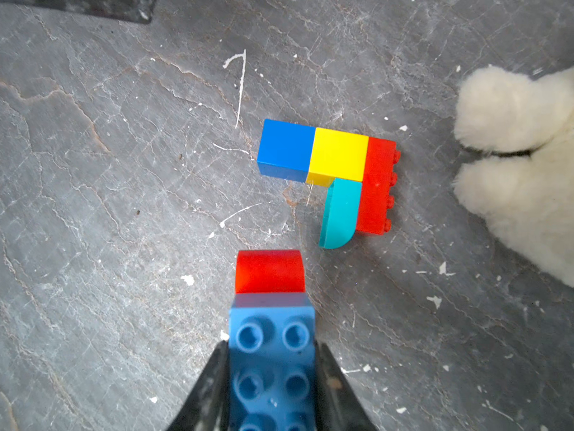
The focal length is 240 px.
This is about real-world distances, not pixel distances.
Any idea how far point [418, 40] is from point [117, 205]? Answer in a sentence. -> I get 11.5in.
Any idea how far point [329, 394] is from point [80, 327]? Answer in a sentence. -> I get 8.9in.
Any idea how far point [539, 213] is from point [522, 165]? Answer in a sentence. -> I get 1.3in.
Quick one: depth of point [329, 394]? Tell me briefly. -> Approximately 2.6in.
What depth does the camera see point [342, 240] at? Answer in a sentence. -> That's 6.5in.
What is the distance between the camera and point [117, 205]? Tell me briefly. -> Roughly 7.9in from the viewpoint.
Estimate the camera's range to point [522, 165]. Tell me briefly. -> About 6.5in from the camera.
